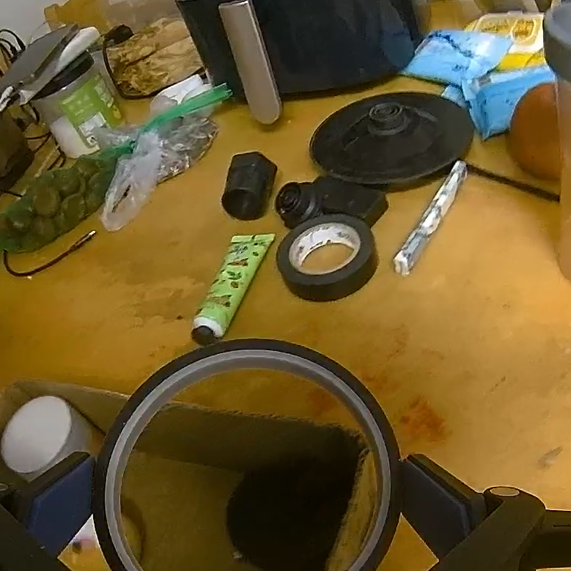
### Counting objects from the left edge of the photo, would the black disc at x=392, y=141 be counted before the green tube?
no

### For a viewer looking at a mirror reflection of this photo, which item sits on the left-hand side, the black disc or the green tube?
the black disc

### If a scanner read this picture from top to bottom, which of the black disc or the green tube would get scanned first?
the black disc

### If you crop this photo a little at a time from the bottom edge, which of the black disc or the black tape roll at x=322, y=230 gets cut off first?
the black tape roll

